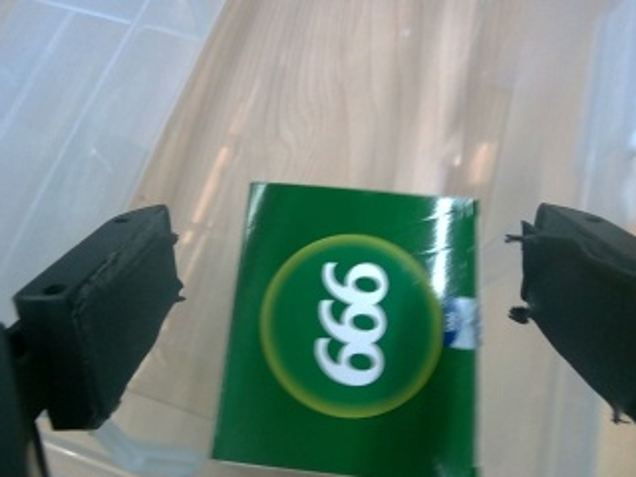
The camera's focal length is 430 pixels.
[request] The green packet near column 352, row 336 or pixel column 96, row 388, which one's closer?
[reply] pixel column 96, row 388
[request] distance camera pixel column 557, row 271
Round it.
[reply] roughly 9 centimeters
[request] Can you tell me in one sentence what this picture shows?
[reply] Two black gripper jaws are on either side of a green box with white digits inside a yellow-green ring, in a clear plastic bin.
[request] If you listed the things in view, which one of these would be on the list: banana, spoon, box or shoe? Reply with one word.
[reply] Box
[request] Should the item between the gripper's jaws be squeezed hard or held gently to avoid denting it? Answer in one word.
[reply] Gently
